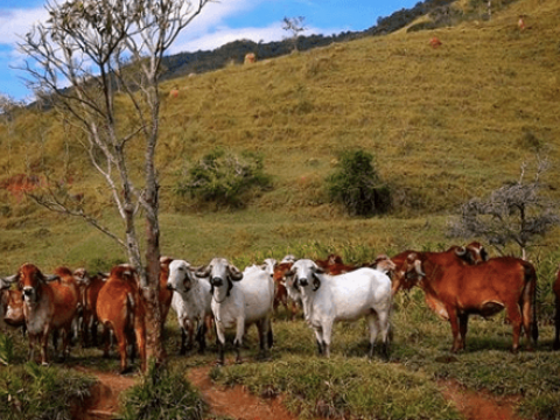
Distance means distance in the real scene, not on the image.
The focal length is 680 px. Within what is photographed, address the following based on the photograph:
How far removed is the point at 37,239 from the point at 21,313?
22644mm

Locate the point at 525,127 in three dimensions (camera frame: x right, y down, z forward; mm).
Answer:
(15263, -5119, 43224)

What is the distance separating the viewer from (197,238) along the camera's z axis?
1191 inches

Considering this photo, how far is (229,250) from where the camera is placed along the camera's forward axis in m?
28.1

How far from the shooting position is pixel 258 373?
10.2 meters

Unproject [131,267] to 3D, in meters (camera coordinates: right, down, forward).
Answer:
(-2.70, 1.05, 12.33)

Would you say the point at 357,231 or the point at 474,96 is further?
the point at 474,96

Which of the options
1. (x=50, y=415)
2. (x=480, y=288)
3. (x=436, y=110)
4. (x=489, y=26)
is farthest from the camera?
(x=489, y=26)

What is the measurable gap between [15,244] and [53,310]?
74.6ft

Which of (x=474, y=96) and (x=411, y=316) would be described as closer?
(x=411, y=316)

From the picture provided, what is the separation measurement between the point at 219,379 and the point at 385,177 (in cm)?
2627

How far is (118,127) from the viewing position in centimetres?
4604

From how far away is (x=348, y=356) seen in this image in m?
11.9

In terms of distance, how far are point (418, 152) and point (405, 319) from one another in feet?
86.0

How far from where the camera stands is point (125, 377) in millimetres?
10911

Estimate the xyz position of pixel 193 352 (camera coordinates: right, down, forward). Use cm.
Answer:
(-162, 266, 1265)

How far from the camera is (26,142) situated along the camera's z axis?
49.4 m

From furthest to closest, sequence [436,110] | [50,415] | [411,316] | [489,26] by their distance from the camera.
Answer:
[489,26]
[436,110]
[411,316]
[50,415]

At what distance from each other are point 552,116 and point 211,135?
2228 cm

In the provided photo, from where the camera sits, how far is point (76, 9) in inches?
348

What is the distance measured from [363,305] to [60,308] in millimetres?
5260

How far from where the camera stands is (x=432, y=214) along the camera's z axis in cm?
3316

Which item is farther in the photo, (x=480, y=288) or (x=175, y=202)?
(x=175, y=202)
